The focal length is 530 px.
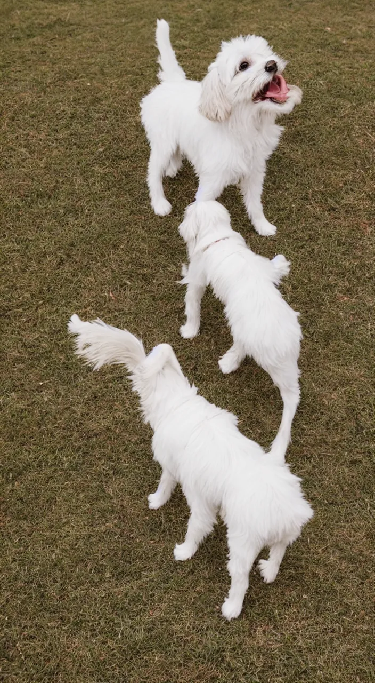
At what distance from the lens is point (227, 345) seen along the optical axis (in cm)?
391

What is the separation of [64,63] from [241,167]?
3.05 m

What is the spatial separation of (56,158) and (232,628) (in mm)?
4096

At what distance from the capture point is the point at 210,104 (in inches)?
138

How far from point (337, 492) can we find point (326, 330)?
1.20 metres

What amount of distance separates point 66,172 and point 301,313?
250 centimetres

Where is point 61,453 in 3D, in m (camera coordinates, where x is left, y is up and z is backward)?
(0.83, -0.74, -3.50)

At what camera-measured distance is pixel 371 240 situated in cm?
438

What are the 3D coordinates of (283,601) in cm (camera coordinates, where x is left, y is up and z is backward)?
(-53, -145, -297)

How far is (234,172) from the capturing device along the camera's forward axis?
150 inches

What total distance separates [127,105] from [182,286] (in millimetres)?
2230

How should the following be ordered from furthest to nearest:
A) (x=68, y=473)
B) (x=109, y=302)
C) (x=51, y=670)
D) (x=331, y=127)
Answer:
(x=331, y=127), (x=109, y=302), (x=68, y=473), (x=51, y=670)

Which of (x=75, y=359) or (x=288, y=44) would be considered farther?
(x=288, y=44)

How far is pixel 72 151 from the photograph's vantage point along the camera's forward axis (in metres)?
4.95

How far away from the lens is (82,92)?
538cm

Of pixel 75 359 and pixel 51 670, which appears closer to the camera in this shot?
pixel 51 670

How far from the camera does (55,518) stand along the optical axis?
3.27 meters

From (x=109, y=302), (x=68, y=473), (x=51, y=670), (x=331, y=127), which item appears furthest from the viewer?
(x=331, y=127)

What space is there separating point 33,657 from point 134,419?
1.46m

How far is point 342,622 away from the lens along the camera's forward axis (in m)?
2.91

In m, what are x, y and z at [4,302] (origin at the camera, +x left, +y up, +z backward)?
(1.43, 0.30, -4.14)

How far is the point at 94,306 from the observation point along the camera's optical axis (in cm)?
414

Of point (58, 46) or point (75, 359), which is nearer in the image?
point (75, 359)
